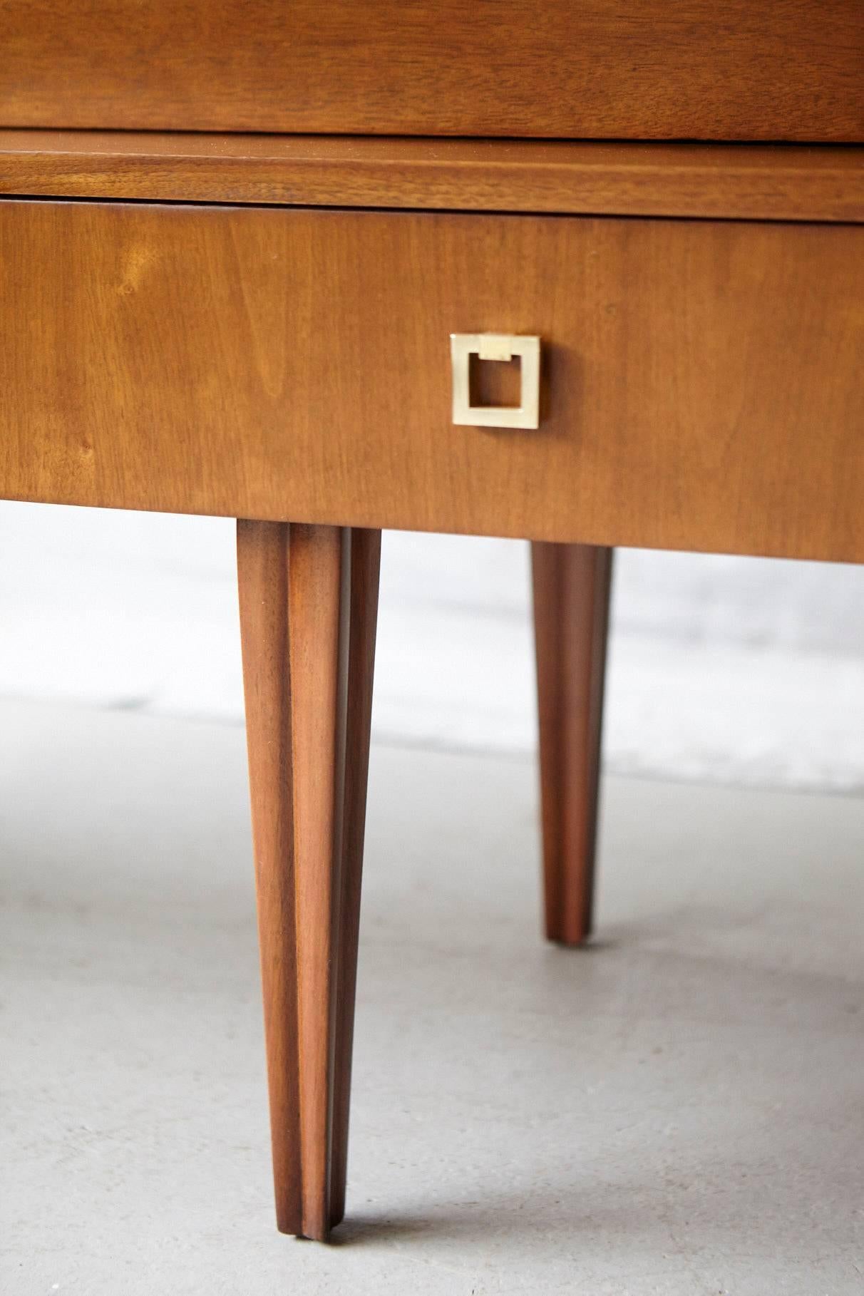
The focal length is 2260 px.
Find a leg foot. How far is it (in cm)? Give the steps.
Position in the image: (310, 832)
Edge pixels: (304, 527), (310, 1237)
Size in the image = √((310 − 304)² + (1237 − 527)²) = 710 px
Physical size ≈ 26.6 cm
Distance from the camera = focal length × physical size ÷ size in the image = 2260 × 26.6 ÷ 710 = 84.7 cm
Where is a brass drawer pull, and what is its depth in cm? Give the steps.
Position in the image: (496, 353)
Edge pixels: (480, 333), (513, 427)
Size in the image = √((513 − 480)² + (427 − 333)²) = 100 px
Physical size ≈ 3.2 cm
Distance from the camera = focal length × physical size ÷ size in the image = 2260 × 3.2 ÷ 100 = 72.3 cm
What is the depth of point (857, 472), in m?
0.719
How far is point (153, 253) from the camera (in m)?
0.756
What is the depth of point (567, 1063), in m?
1.038
